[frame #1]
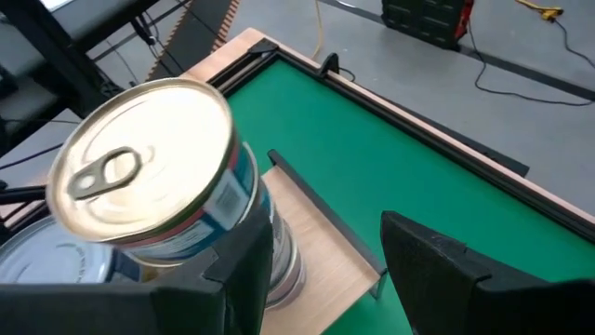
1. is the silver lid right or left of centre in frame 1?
left
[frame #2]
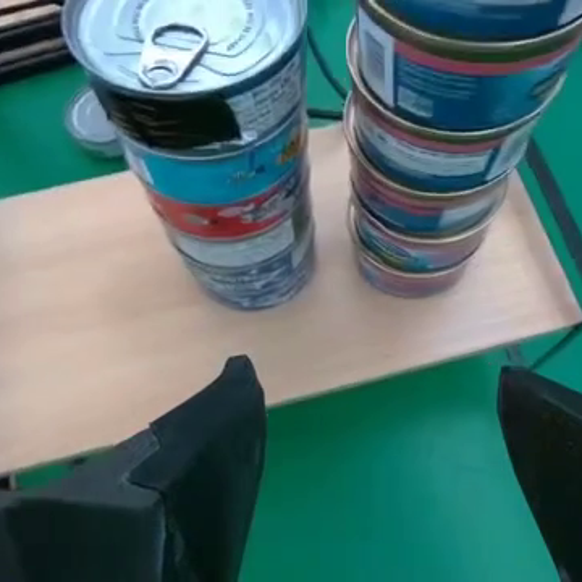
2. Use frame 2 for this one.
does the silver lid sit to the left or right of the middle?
left
